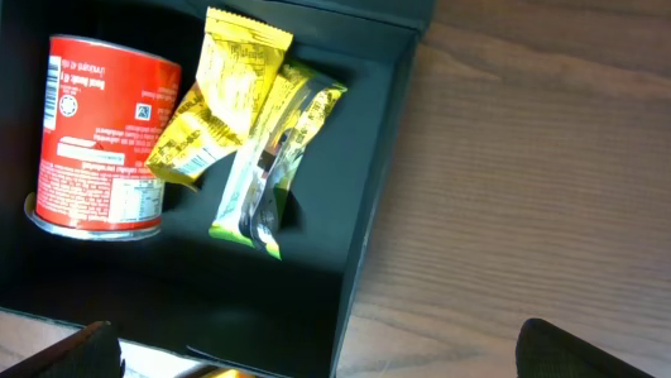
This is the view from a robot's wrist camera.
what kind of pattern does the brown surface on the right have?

it has a streaky wood grain pattern.

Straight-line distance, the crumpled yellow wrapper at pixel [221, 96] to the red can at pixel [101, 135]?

64 millimetres

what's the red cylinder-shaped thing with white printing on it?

it's a tin can with a red label.

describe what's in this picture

an open dark box on a wooden surface holds a few packaged items, with the tips of a black gripper showing at the bottom.

